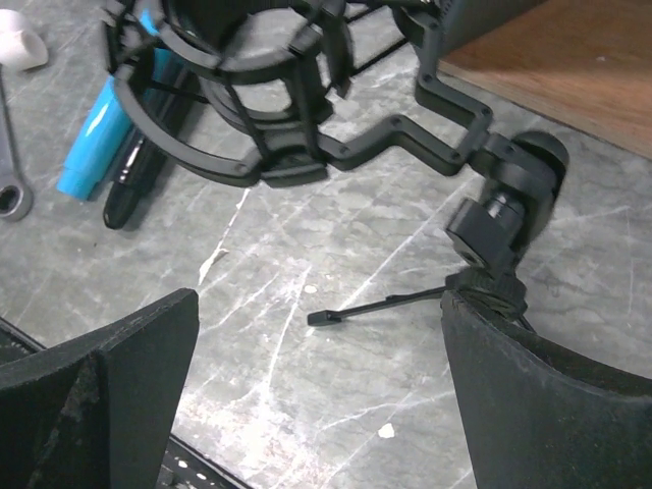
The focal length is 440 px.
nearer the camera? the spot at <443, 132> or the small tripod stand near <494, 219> the small tripod stand near <494, 219>
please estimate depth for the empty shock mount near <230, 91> ~10.6 cm
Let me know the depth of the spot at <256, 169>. ~11.5 cm
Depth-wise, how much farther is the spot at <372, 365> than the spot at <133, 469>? ~18.6 cm
